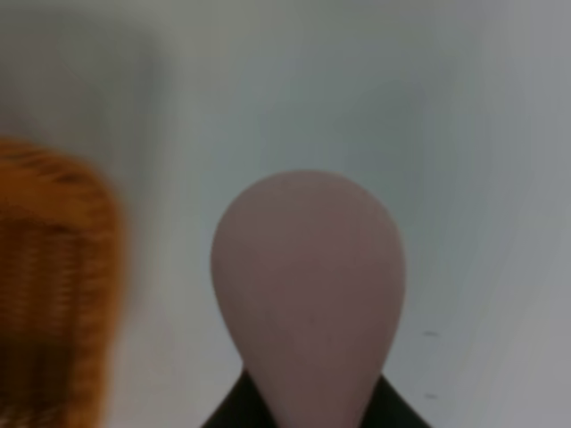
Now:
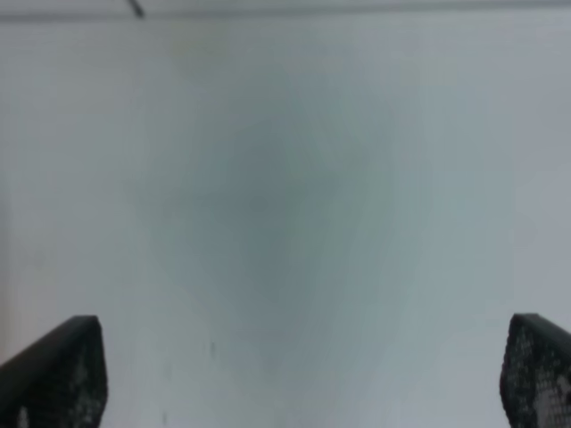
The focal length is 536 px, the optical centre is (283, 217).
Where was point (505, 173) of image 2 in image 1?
out of view
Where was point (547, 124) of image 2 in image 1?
out of view
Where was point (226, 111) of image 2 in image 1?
[417, 13]
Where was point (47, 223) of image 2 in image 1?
[202, 101]
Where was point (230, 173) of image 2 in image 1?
[407, 84]
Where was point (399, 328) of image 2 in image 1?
[554, 286]
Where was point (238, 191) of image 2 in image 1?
[412, 106]
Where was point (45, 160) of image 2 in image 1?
[212, 31]
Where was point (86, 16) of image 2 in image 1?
out of view
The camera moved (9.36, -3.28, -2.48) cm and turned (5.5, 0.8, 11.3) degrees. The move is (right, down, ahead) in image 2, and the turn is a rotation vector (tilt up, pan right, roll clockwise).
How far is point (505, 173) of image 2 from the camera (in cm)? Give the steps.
Match in image 1: out of view, so can't triangulate
Depth by eye ≈ 36.3 cm
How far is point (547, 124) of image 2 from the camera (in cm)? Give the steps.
Match in image 1: out of view, so can't triangulate
Depth by eye ≈ 36.4 cm
